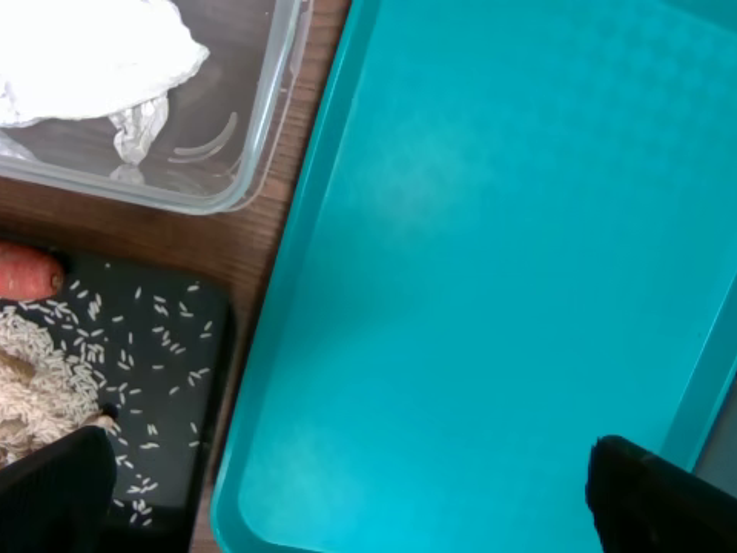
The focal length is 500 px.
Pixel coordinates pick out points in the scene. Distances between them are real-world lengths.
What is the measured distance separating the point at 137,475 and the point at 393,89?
10.72 inches

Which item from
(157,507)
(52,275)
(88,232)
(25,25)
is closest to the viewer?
(25,25)

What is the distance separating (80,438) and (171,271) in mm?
206

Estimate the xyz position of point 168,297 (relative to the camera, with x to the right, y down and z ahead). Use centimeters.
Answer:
(-11.3, 1.2, 27.8)

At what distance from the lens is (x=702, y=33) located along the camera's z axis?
0.294m

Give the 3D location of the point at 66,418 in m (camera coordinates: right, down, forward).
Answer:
(-0.174, 0.082, 0.279)

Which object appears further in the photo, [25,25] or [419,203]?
[419,203]

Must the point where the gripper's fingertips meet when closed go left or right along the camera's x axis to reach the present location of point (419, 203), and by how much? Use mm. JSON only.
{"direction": "right", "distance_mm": 33}

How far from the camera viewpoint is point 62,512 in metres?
0.078

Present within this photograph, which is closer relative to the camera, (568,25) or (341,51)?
(341,51)

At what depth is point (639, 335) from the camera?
0.328 m

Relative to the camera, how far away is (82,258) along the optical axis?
0.268m

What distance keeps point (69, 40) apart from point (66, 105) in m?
0.028

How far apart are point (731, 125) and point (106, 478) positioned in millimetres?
370

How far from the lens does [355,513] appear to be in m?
0.325

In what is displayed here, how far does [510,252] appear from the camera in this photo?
304 mm

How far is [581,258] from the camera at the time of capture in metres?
0.311

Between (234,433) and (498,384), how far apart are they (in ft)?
0.546

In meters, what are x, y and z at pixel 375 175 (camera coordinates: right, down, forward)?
(0.004, -0.057, 0.283)

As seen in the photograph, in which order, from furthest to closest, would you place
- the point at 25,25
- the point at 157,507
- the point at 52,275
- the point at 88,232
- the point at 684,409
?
1. the point at 684,409
2. the point at 157,507
3. the point at 88,232
4. the point at 52,275
5. the point at 25,25

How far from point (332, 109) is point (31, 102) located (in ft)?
0.465

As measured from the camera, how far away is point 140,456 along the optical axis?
0.966 ft

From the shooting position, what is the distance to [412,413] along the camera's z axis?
0.316 metres

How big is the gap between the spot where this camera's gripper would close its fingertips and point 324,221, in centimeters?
20.1

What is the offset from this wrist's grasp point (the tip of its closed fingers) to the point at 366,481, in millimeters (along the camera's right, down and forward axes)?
(2, 98, 226)

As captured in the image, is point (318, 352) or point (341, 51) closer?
point (341, 51)

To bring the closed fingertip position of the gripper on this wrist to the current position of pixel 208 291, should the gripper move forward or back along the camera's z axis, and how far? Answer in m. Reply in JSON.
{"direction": "forward", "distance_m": 0.186}
